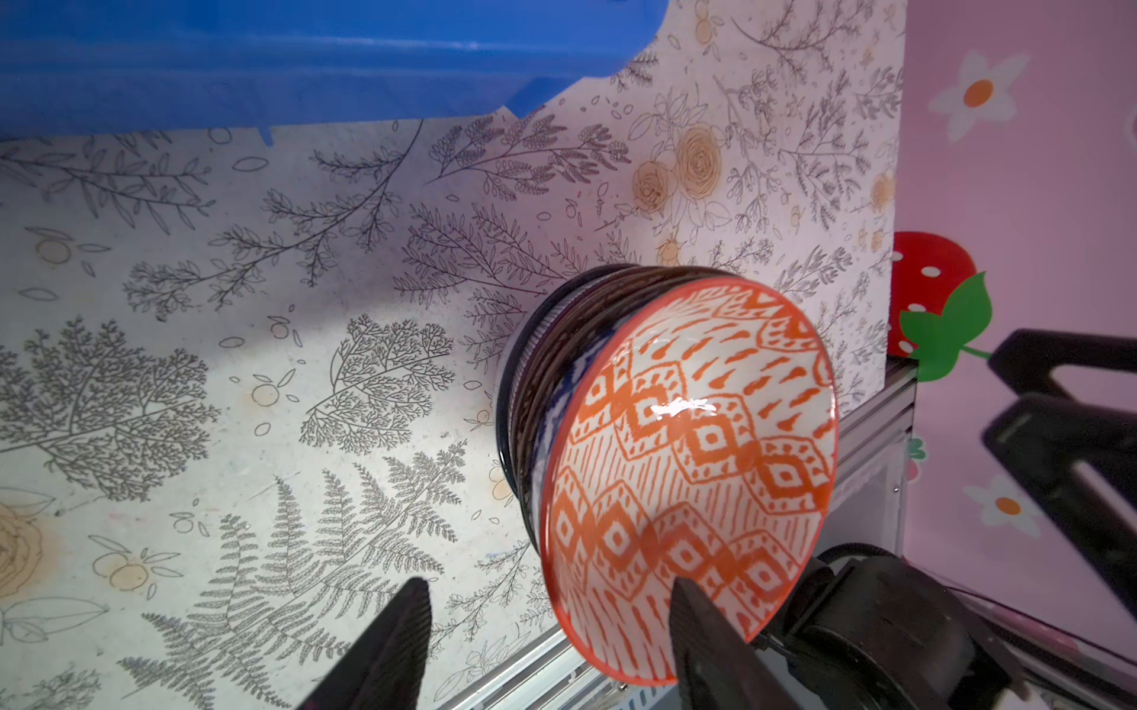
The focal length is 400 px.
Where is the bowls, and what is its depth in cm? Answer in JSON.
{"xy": [688, 442], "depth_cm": 17.1}
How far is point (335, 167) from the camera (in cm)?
16.1
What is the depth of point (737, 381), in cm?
15.3
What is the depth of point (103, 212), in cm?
13.4
